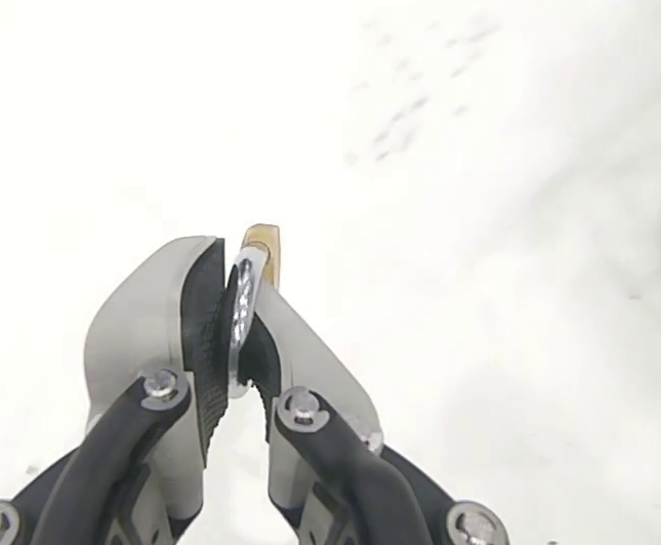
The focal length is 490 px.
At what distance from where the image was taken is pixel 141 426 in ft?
0.257

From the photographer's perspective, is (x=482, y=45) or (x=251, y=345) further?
(x=482, y=45)

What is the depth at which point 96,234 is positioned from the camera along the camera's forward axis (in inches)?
8.78

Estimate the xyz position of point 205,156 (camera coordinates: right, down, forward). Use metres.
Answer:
(-0.063, -0.059, 0.242)

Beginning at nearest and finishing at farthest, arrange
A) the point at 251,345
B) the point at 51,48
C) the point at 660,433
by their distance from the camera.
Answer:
the point at 251,345
the point at 51,48
the point at 660,433

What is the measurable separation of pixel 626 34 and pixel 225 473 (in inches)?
13.09

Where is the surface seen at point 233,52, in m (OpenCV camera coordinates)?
(-0.051, -0.117, 0.257)

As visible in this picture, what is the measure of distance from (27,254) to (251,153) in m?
0.122

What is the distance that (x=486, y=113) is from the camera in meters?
0.280

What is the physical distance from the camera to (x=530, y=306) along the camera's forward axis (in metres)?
0.266

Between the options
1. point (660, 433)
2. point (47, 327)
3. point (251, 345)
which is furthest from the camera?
point (660, 433)

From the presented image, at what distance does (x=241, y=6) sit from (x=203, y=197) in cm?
11.2

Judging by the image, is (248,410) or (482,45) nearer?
(248,410)

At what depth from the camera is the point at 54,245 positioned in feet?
0.714

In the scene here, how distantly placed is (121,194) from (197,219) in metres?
0.040

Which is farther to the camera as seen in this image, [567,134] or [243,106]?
[567,134]

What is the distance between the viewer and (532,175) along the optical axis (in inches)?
11.01

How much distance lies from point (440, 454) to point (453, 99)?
0.183 meters

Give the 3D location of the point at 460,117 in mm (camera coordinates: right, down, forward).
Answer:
(68, -83, 277)

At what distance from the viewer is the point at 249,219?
0.791 ft

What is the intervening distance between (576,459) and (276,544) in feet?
0.502

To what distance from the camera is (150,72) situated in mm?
245

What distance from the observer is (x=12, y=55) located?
231mm
